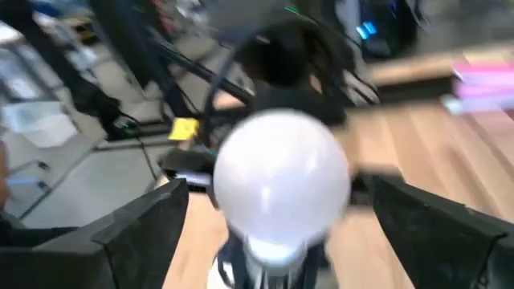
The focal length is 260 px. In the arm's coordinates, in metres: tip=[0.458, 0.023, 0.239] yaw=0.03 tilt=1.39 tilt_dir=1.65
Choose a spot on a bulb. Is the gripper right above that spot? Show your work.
Bulb: pixel (280, 181)
Where the gripper would land: (282, 190)
Gap right in the image: about 0.001 m
Gap up in the image: about -0.004 m
Image right, in the arm's axes = (cos(yaw), sin(yaw)) = (cos(0.03), sin(0.03)) = (1.000, 0.030)
Image up, in the arm's axes = (-sin(yaw), cos(yaw)) = (-0.030, 1.000)
Move = gap right * image right + gap up * image up = 0.001 * (1.000, 0.030) + (-0.004) * (-0.030, 1.000) = (0.001, -0.004) m
New position = tip + move = (0.458, 0.023) + (0.001, -0.004) = (0.459, 0.019) m
Length of the move = sqrt(0.001^2 + (-0.004)^2) = 0.004 m
Lined up (within 0.02 m)? 0.004 < 0.02, so yes
